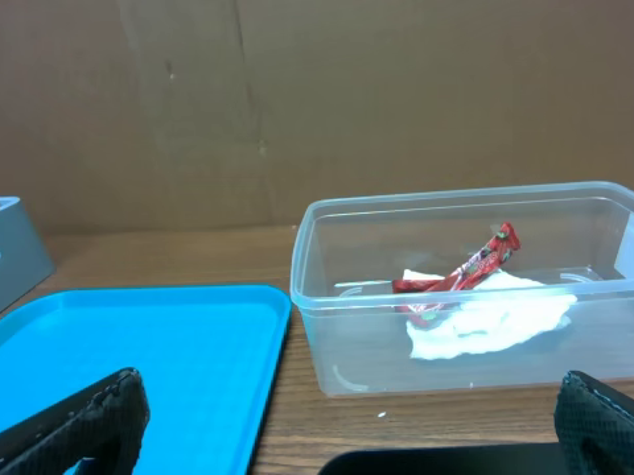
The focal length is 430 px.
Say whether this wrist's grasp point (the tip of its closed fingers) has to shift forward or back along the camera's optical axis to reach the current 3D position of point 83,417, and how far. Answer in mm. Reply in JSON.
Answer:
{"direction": "back", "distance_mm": 17}

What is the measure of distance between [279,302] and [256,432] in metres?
0.162

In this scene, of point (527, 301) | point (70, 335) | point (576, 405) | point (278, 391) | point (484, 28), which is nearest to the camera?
point (576, 405)

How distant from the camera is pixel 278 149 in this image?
1.989 ft

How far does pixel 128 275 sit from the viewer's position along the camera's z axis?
56.8 centimetres

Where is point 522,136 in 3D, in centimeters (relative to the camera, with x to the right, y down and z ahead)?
(27.6, -13.6, 55.4)

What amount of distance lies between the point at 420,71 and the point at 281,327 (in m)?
0.360

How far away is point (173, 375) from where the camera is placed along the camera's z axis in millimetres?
379

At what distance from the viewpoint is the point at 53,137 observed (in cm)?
64.4

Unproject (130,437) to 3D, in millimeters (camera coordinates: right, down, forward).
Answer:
(-39, 42, 92)

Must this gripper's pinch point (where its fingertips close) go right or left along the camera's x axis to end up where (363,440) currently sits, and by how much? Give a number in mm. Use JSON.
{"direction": "right", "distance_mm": 26}

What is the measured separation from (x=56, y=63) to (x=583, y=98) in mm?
691

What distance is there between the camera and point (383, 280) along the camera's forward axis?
0.472 metres

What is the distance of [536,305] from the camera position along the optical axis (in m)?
0.274

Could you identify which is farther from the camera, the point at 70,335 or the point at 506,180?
the point at 506,180

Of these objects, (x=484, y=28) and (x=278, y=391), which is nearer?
(x=278, y=391)

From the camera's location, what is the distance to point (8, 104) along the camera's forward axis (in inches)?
24.74

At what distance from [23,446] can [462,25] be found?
56.5 cm

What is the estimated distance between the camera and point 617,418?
70mm

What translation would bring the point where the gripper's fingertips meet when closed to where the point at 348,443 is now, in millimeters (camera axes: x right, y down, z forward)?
(15, 110, 203)

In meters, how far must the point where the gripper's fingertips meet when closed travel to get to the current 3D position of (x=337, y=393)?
0.258

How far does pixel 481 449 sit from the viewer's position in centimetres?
23.4

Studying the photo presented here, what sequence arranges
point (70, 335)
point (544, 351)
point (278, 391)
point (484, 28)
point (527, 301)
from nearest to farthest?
1. point (527, 301)
2. point (544, 351)
3. point (278, 391)
4. point (70, 335)
5. point (484, 28)

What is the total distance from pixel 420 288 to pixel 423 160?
0.247 meters

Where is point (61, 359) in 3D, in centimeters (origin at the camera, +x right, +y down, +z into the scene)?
(-23.9, 11.5, 41.8)

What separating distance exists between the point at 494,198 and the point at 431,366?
19.7 centimetres

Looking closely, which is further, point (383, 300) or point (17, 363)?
point (17, 363)
